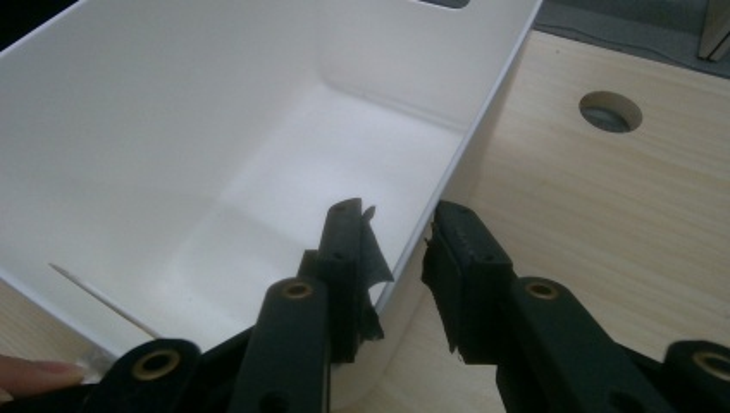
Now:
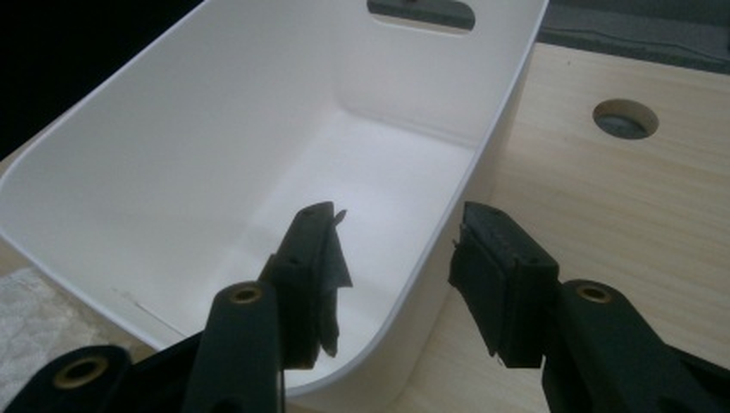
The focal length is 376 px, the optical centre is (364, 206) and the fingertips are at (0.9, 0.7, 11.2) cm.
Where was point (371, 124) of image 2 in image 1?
[354, 101]
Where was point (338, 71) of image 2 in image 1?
[321, 41]
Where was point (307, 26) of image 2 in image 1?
out of view
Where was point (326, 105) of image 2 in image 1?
[306, 78]
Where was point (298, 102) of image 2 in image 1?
[277, 72]
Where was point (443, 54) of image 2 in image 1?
[435, 30]
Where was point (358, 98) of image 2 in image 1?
[342, 72]
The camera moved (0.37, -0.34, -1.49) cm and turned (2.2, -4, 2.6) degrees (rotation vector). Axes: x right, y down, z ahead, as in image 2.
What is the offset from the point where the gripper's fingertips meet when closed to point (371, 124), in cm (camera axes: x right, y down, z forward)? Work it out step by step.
Match in image 1: (354, 101)
Lens distortion: small
Corrected for the turn = (354, 101) rotated by (-2.2, 4, -2.6) degrees = (376, 116)
Parallax in y = 116 - 124 = -8 px, too small to triangulate
Estimated depth ≈ 34.6 cm
Right of the camera = (x - centre x) * depth / focal length = (371 - 364) * 34.6 / 376 = 0.6 cm
Down from the camera = (y - centre y) * depth / focal length = (124 - 206) * 34.6 / 376 = -7.5 cm
Offset = (right, down, depth) - fingertips = (0.6, -7.5, 34.6) - (0.9, 0.7, 11.2) = (-0.3, -8.2, 23.4) cm
Would closing now pinch that exact spot? no
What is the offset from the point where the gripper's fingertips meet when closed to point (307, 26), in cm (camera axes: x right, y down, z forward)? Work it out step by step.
Match in image 1: out of view, so can't triangulate
Estimated depth ≈ 30.2 cm
Right of the camera = (x - centre x) * depth / focal length = (307 - 364) * 30.2 / 376 = -4.6 cm
Down from the camera = (y - centre y) * depth / focal length = (26 - 206) * 30.2 / 376 = -14.5 cm
Offset = (right, down, depth) - fingertips = (-4.6, -14.5, 30.2) - (0.9, 0.7, 11.2) = (-5.5, -15.2, 19.0) cm
Would closing now pinch that exact spot? no
